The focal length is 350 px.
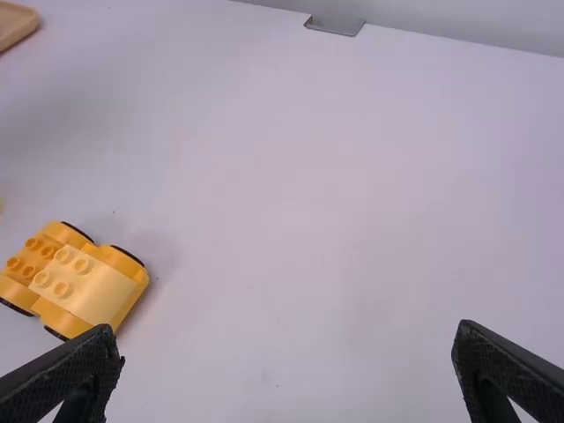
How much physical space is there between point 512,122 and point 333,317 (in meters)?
0.224

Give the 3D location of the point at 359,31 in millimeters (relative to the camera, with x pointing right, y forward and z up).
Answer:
(85, 378, 203)

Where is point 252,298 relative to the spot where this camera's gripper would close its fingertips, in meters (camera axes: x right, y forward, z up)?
(-0.020, 0.125, -0.018)

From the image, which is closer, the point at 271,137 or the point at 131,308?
the point at 131,308

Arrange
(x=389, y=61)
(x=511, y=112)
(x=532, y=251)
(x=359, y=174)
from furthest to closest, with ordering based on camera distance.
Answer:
(x=389, y=61) > (x=511, y=112) > (x=359, y=174) > (x=532, y=251)

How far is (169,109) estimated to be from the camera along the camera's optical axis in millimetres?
333

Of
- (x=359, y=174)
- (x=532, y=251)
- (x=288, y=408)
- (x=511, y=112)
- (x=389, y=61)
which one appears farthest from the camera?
(x=389, y=61)

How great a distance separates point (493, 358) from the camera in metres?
0.077

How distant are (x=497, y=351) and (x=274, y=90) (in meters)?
0.304

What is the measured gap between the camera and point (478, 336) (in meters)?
0.082

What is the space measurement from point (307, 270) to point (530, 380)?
0.164 metres

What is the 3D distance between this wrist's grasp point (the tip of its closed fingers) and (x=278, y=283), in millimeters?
129

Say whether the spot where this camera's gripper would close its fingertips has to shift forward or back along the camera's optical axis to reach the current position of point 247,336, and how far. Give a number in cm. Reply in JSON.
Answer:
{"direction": "forward", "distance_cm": 11.2}

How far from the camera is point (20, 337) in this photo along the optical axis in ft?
0.723

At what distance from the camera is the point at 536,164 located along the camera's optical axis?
257 mm

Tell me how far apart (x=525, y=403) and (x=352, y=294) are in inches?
5.84

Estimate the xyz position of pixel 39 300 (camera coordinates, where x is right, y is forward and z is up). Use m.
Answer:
(-0.151, 0.211, -0.052)

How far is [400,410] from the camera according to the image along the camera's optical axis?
7.02 inches

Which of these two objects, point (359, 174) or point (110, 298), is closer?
point (110, 298)

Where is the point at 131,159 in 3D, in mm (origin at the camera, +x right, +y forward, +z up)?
(-132, 300, 48)

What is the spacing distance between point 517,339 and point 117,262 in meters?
0.236

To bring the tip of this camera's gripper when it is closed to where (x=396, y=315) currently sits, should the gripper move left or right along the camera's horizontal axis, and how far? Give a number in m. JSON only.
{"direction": "right", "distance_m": 0.067}

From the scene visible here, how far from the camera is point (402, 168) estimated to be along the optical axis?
266 millimetres

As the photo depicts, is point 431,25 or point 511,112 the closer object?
point 511,112

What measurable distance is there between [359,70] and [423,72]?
6.1 cm

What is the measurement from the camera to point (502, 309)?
201mm

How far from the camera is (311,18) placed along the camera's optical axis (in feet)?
1.334
